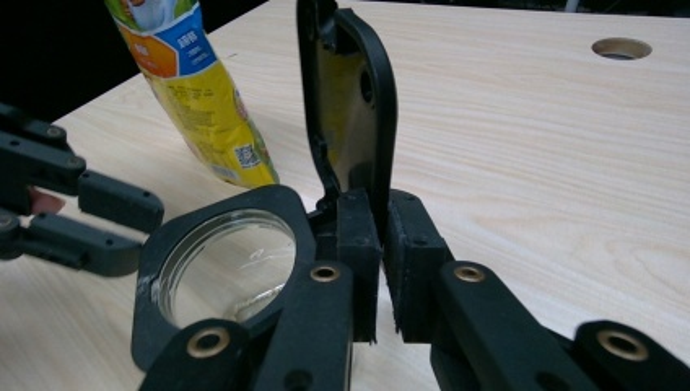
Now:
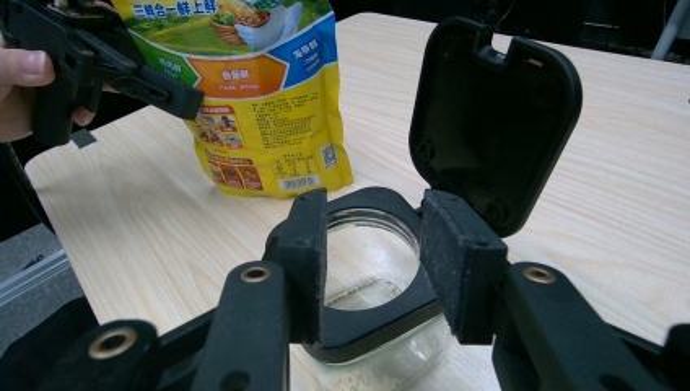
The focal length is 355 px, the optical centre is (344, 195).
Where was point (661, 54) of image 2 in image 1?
[572, 7]
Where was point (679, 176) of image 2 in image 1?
[589, 122]
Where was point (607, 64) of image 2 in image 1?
[517, 21]
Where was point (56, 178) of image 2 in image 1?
out of view
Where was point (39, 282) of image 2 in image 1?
out of view
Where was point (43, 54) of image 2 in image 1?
out of view
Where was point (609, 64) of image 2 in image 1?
[519, 20]
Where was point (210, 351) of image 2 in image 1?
on the gripper
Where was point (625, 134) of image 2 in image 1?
[539, 87]
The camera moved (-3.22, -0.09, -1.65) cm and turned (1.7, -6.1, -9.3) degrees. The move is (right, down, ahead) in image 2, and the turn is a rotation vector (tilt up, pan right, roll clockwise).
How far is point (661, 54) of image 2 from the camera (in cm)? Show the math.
Match in image 1: (572, 7)
Lens distortion: small
With the camera's turn undone = (572, 7) rotated by (-1.7, 6.1, 9.3) degrees = (655, 50)
Shift in x = 655 - 661 = -6 px, too small to triangulate
Estimated depth ≈ 129.1 cm
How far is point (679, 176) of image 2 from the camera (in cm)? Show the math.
Match in image 1: (589, 122)
Lens distortion: small
With the camera's turn undone = (589, 122) rotated by (-1.7, 6.1, 9.3) degrees = (657, 174)
Shift in x = 657 - 679 = -22 px
Pixels from centre = 657 - 344 = 313 px
Depth = (focal length * move right - pixels from centre * move ahead) / shift = (355 * (-3.22) - 313 * (-1.65)) / (-22) = (-1143.1 - (-516.45)) / (-22) = -626.65 / (-22) = 28.5 cm
